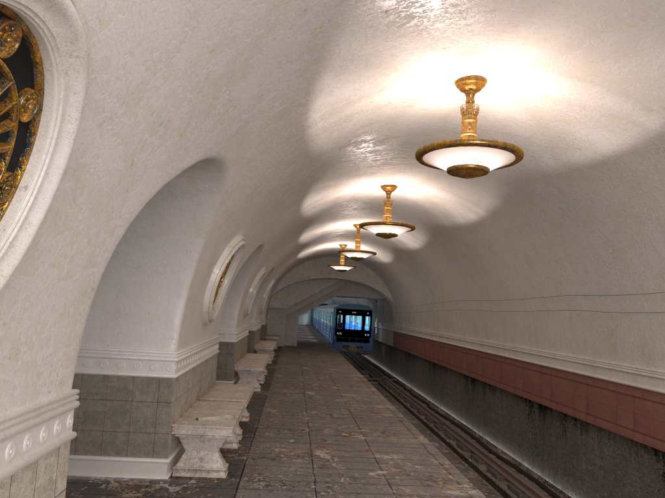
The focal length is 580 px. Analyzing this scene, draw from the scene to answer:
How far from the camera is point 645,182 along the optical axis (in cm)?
599

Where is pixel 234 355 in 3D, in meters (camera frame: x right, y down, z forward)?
(-1.99, 2.16, 11.67)

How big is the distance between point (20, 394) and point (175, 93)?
158cm

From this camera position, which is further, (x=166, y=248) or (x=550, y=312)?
(x=550, y=312)

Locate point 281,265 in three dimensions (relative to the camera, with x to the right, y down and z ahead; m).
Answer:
(-1.60, 0.52, 18.12)

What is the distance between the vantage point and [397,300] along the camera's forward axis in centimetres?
2355

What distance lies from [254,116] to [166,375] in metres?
2.87

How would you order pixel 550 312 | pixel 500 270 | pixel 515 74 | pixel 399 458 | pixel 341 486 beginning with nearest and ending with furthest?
pixel 515 74, pixel 341 486, pixel 399 458, pixel 550 312, pixel 500 270

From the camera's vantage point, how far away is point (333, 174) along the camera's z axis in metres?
8.58

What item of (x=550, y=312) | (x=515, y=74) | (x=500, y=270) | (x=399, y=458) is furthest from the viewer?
(x=500, y=270)

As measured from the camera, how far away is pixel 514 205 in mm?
8811

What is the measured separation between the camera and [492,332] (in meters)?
12.7

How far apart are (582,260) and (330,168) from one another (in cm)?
381

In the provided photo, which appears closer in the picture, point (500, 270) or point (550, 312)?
point (550, 312)

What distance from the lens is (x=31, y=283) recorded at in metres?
2.37

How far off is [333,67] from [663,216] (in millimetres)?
4025

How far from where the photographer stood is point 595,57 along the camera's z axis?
4737mm

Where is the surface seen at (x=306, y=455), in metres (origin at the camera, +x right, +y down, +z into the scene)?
(-0.31, 2.45, 6.83)

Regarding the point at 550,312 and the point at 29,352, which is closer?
the point at 29,352

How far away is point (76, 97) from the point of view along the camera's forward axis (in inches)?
76.8

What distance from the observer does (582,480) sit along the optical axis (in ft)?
28.7

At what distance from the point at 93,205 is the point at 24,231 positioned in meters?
0.74

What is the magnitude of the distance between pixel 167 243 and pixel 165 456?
2.10 metres
